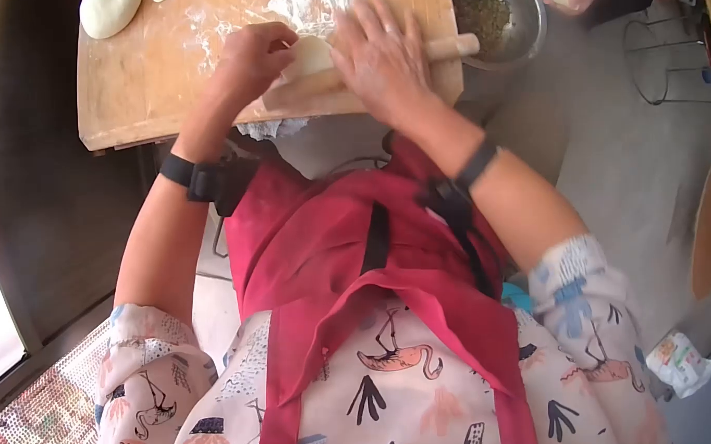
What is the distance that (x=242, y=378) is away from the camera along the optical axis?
0.194 metres

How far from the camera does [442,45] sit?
32.8 cm

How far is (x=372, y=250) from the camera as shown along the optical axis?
13.79 inches

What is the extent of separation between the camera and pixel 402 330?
0.728ft

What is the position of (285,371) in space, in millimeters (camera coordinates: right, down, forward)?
(-44, 101, 195)

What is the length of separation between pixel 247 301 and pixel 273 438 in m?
0.276

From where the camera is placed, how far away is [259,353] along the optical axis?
21.4cm

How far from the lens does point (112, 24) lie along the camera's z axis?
307 mm

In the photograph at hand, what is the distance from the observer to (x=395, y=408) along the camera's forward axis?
17.8cm

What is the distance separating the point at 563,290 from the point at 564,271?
24 mm

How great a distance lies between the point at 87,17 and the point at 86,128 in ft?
0.646

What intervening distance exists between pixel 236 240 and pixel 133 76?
306 millimetres

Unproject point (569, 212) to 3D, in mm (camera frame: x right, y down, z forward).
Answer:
(207, -6, 258)

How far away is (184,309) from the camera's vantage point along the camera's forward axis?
0.278m

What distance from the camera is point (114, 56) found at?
1.143ft

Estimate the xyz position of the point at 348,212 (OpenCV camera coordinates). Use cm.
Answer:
(-0.9, -1.3, 42.4)

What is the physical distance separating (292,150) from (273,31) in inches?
25.91
